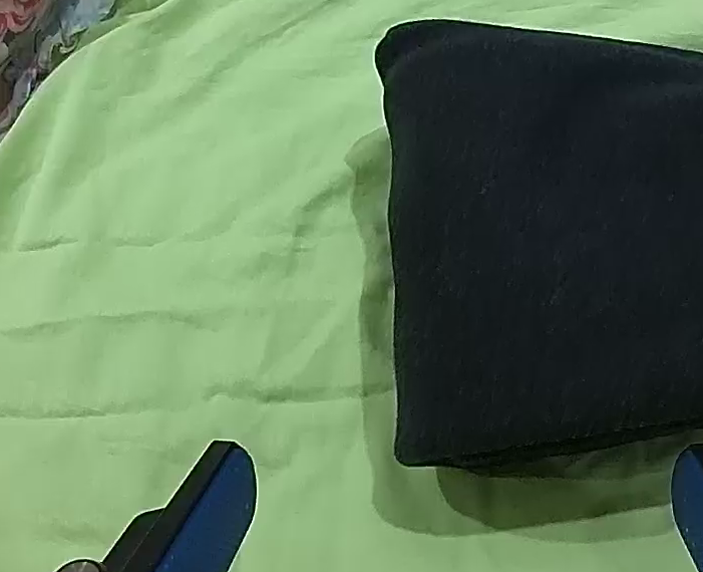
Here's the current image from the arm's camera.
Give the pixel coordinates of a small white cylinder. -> small white cylinder not visible
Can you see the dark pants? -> yes
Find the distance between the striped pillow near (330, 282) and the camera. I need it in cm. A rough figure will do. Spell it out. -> not in view
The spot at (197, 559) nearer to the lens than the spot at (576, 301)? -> yes
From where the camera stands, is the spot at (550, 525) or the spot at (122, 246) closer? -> the spot at (550, 525)
